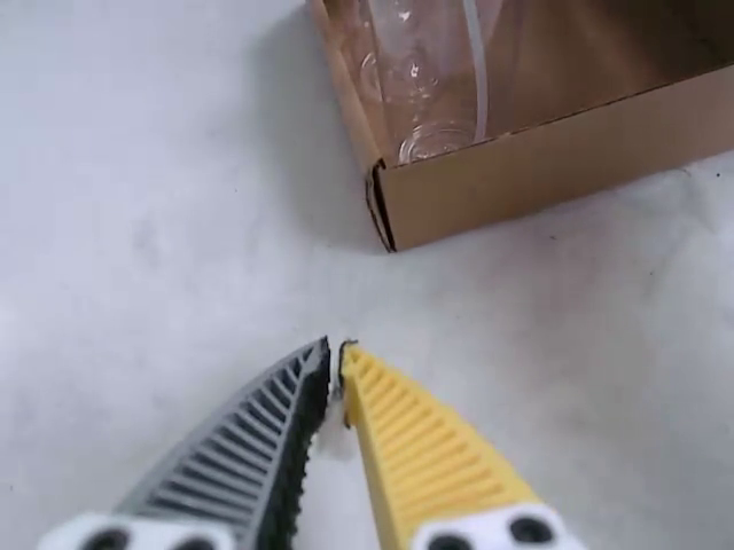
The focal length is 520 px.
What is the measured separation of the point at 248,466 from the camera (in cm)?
9.2

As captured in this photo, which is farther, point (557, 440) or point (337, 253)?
point (337, 253)

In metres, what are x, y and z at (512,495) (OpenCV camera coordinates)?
(0.024, 0.036, 0.085)

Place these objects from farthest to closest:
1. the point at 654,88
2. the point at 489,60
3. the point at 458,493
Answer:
1. the point at 489,60
2. the point at 654,88
3. the point at 458,493

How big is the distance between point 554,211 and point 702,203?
0.049 m

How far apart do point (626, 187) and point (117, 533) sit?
187 mm

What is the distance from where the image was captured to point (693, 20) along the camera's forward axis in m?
0.205

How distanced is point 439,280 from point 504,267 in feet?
0.075

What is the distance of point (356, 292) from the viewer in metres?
0.186

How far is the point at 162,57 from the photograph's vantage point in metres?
0.266

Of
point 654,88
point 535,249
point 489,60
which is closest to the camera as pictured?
point 654,88

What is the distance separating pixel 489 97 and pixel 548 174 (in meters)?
0.061

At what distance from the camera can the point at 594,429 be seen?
0.153 metres

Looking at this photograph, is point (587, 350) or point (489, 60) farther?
point (489, 60)

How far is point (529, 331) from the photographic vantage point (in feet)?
0.556

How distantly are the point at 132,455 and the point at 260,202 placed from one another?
104 mm

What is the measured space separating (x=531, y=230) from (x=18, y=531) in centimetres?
19.8

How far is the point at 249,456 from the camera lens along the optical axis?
9.2 centimetres

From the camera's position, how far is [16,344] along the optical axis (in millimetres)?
198

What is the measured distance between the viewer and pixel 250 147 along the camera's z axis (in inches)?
8.96

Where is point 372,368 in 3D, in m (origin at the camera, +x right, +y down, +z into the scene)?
(0.001, 0.022, 0.125)

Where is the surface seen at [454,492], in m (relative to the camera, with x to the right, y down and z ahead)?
(0.014, 0.036, 0.087)

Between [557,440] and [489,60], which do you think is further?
[489,60]
